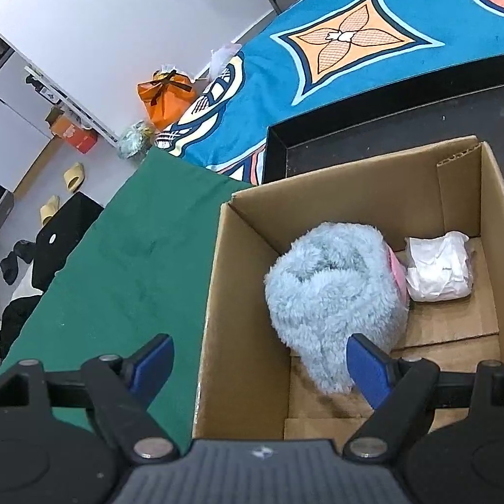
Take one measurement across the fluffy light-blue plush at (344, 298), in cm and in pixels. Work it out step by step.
True size ≈ 7.1 cm
Edges: (285, 344), (390, 264)
Apparent size = √((390 − 285)² + (344 − 264)²) = 132 px
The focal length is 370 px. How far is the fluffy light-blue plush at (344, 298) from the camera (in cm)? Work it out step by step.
Depth = focal length × true size ÷ apparent size = 370 × 7.1 ÷ 132 = 19.9 cm
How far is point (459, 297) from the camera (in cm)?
19.6
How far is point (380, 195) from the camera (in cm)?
20.0
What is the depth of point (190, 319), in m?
0.34
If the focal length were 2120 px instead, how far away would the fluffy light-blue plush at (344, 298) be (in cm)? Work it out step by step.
Depth = focal length × true size ÷ apparent size = 2120 × 7.1 ÷ 132 = 114.0 cm
